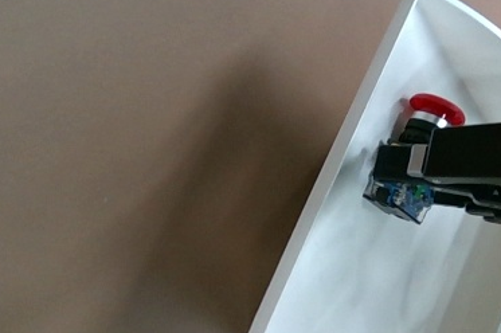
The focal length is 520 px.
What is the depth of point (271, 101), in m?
0.449
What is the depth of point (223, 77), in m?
0.405
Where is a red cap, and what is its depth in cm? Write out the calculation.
Location: (427, 102)
Edge pixels: (411, 97), (465, 119)
Apparent size = √((465 − 411)² + (119 − 97)²) = 58 px
Actual size ≈ 3.8 cm
Depth = focal length × actual size ÷ apparent size = 520 × 3.8 ÷ 58 = 34.1 cm
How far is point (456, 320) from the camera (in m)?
0.436
